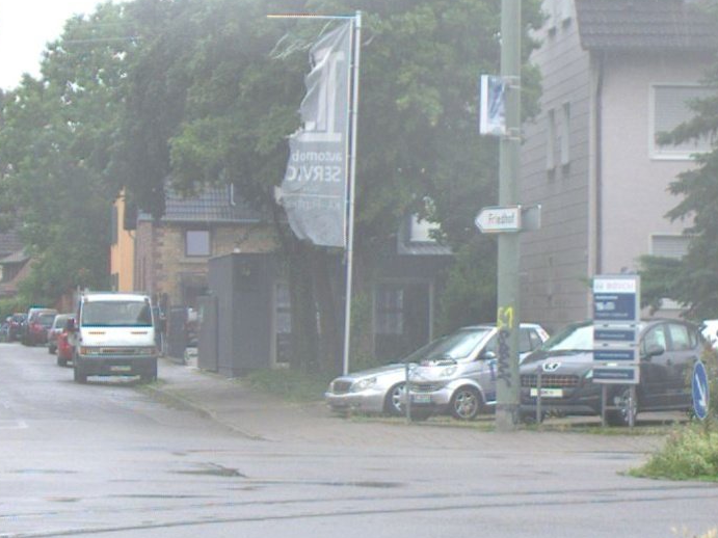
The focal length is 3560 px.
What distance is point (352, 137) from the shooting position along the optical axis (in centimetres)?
6301

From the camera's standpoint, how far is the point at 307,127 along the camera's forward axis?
65.7 metres

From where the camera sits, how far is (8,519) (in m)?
26.7

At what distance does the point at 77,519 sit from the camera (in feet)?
88.0

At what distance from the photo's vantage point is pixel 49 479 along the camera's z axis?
33.3m

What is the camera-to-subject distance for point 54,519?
1055 inches

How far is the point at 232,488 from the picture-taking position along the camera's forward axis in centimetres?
3182

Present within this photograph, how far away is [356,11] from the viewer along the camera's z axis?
64487mm

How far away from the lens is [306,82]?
66.2m
